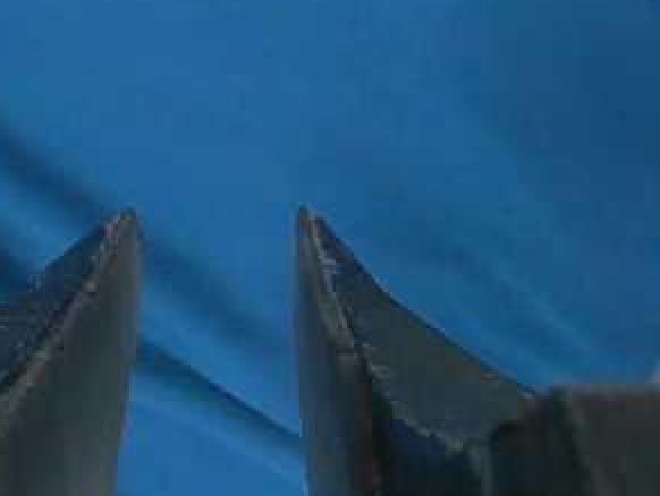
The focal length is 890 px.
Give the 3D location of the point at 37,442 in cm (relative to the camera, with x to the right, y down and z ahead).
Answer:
(-2.8, 1.8, 8.5)

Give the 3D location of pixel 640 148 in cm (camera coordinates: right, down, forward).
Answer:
(8.3, -2.7, 24.5)

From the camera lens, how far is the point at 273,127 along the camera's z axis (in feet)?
0.825

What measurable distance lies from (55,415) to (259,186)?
174 mm

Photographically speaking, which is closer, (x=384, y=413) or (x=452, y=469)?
(x=452, y=469)

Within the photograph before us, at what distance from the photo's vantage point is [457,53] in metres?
0.234

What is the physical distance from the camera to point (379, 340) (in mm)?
94

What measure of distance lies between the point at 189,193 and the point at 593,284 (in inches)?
4.77

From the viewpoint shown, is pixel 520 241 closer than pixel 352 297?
No

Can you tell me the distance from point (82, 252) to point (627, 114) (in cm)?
16.6

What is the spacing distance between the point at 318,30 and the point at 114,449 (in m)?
0.136

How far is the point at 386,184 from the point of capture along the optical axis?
258mm

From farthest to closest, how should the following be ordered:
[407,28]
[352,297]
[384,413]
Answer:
[407,28], [352,297], [384,413]

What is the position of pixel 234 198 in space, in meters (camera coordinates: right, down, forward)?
(-0.029, -0.015, 0.265)

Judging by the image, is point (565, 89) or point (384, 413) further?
point (565, 89)

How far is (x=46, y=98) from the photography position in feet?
0.832

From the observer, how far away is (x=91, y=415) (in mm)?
111

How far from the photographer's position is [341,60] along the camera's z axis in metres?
0.238

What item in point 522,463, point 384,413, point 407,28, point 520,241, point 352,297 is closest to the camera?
point 522,463

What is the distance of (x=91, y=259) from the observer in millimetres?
119

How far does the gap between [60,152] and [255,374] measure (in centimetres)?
9.9

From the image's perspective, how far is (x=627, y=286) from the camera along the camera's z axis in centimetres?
27.0
